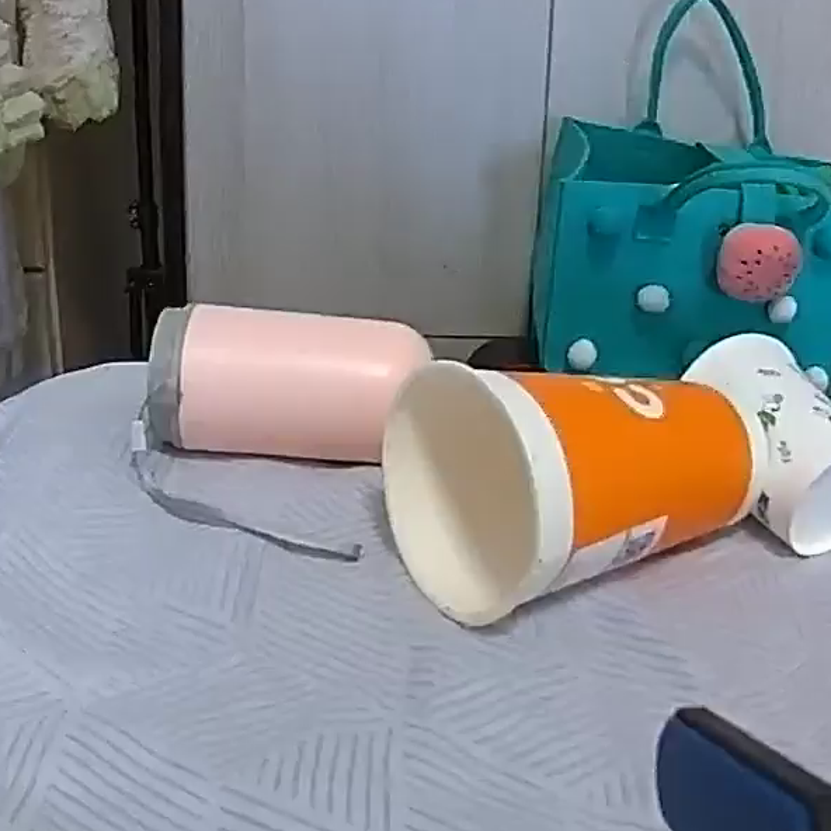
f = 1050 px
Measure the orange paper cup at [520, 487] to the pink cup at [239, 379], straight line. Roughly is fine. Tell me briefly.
Just about 0.14 metres.

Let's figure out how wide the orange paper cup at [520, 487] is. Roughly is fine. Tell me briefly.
Looks like 0.07 metres.

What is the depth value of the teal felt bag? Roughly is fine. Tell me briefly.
0.84 metres, roughly.

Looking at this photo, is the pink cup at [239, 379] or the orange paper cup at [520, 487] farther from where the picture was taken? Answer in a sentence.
The pink cup is further away.

